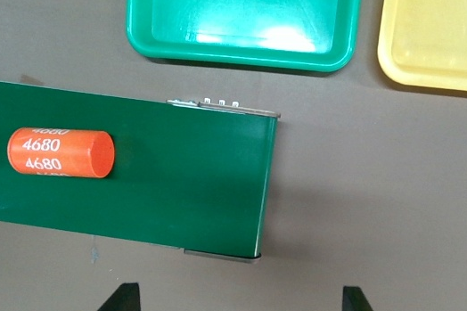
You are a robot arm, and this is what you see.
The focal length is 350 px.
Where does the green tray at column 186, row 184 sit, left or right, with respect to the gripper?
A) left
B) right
A

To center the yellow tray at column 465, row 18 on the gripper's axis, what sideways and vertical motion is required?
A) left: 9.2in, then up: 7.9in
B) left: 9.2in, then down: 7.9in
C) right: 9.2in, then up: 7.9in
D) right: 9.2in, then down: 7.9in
C

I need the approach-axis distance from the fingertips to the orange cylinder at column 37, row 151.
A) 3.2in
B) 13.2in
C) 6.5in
C

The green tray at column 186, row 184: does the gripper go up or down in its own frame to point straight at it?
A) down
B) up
B

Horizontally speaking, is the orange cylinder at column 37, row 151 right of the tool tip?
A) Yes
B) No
B

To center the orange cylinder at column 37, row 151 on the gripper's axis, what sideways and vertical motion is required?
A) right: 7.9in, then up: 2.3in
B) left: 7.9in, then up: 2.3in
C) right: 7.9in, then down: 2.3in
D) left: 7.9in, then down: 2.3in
B

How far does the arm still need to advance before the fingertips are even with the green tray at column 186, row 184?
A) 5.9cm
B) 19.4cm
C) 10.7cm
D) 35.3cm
B

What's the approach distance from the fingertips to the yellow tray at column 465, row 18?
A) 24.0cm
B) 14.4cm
A

